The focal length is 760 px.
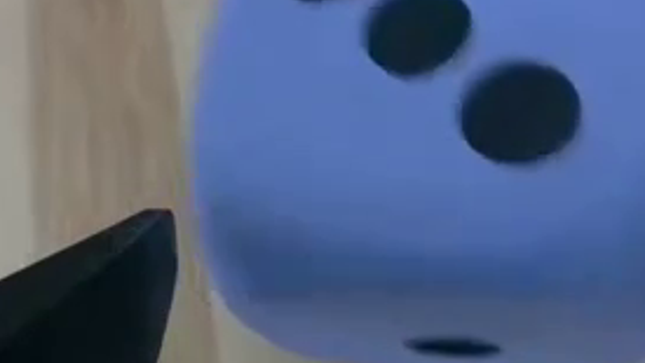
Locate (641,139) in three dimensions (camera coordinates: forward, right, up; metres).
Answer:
(0.101, 0.044, 0.006)

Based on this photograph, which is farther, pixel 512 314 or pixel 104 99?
pixel 104 99

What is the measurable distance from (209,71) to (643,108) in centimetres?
6.7

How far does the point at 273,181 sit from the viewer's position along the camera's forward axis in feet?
0.37

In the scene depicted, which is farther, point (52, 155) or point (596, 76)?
point (52, 155)

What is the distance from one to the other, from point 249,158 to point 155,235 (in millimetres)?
21

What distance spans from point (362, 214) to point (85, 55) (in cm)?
16.0

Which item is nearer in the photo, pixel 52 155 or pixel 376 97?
pixel 376 97

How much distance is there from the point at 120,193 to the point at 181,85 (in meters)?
0.04

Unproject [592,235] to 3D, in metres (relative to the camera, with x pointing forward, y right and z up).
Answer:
(0.100, 0.036, -0.007)

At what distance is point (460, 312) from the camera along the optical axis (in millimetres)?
109

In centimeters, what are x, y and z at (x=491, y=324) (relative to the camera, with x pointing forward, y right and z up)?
(11.0, 2.4, -2.0)

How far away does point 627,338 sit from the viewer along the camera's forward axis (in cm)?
11.6

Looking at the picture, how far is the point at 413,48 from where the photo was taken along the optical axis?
11.6 cm

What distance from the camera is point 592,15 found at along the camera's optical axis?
4.28 inches

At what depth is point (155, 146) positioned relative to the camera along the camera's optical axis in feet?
0.72

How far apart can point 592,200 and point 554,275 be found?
0.037ft

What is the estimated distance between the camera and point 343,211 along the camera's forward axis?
0.11m

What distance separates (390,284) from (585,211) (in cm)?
2.9

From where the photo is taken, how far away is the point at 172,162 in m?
0.21

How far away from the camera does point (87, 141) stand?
226 mm
